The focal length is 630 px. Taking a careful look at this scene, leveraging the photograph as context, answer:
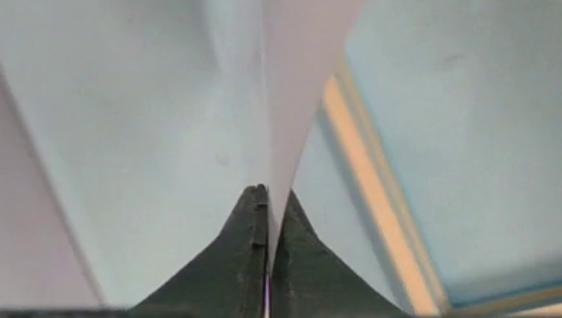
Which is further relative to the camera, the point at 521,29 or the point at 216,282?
the point at 521,29

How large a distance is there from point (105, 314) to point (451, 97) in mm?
387

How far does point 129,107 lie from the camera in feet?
1.630

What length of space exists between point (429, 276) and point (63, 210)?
319 millimetres

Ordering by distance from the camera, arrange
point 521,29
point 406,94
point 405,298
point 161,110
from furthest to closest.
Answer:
point 161,110 > point 405,298 > point 406,94 > point 521,29

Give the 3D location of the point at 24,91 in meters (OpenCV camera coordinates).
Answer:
(-0.220, -0.059, 0.534)

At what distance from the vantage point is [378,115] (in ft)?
1.380

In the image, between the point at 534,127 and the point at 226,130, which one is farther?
the point at 226,130

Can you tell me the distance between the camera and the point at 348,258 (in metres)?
0.460

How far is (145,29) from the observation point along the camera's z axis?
1.543 feet

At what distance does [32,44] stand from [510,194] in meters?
0.389

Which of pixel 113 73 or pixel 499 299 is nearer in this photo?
pixel 499 299

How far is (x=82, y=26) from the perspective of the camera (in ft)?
1.615

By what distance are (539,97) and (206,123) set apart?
233 mm

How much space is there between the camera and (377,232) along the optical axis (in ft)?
1.463

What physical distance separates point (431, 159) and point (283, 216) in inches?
12.22

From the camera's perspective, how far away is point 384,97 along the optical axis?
41.6cm

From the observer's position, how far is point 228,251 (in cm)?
10.2

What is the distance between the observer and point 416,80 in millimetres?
405

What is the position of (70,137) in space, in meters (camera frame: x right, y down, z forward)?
(-0.177, -0.018, 0.528)

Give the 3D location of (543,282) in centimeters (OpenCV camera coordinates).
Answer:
(17.0, 7.9, 41.2)

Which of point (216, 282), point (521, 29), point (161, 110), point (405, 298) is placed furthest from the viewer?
point (161, 110)

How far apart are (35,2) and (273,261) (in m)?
0.472
